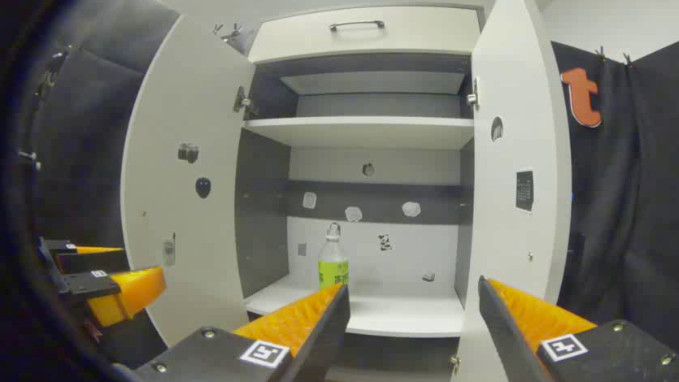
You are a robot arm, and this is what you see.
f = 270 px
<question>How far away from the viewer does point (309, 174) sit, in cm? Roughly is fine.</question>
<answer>Looks like 79 centimetres.</answer>
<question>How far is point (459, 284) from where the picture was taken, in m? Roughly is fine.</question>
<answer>It's 0.58 metres away.</answer>
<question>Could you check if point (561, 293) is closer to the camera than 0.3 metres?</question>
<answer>no</answer>
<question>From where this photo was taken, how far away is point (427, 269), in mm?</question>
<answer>It's about 694 millimetres away.</answer>
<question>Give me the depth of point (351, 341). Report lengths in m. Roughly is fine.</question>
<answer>About 0.69 metres.</answer>
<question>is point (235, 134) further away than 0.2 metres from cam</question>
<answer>yes</answer>
